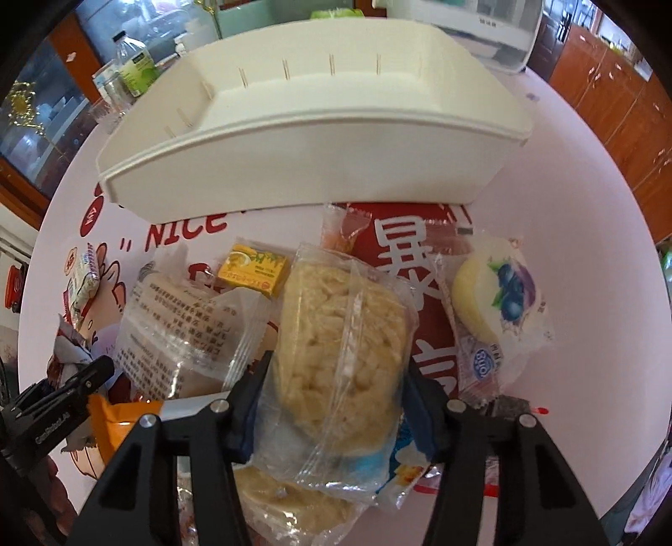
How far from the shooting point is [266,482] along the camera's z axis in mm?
102

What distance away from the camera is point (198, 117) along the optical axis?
0.236 meters

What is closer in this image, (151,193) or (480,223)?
(151,193)

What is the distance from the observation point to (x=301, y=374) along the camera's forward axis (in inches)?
3.52

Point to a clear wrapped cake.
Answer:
[184, 328]

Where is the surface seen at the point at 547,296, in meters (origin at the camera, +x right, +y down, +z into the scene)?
(0.168, 0.006, 0.153)

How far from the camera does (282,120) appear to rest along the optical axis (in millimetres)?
101

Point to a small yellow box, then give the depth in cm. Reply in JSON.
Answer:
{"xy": [251, 271], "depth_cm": 15.1}

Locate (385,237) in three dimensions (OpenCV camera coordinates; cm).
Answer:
(3.4, -3.6, 17.4)

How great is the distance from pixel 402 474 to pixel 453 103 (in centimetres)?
30.2

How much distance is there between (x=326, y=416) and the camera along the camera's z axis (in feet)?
0.278

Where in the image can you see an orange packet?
[117,424]

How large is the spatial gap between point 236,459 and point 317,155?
144 millimetres

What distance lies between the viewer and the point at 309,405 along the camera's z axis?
86 mm

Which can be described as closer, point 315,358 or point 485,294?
point 315,358

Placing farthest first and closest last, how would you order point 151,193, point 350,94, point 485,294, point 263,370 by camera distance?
point 350,94
point 151,193
point 485,294
point 263,370

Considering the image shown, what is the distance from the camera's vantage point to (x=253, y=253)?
0.156 m

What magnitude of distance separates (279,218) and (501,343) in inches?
6.65

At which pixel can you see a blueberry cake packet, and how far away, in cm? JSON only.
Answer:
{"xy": [499, 294], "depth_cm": 11.8}

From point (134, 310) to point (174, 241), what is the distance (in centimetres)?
8.3

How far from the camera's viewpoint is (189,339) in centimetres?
11.2

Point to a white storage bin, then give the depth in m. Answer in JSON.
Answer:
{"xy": [318, 139], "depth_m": 0.116}
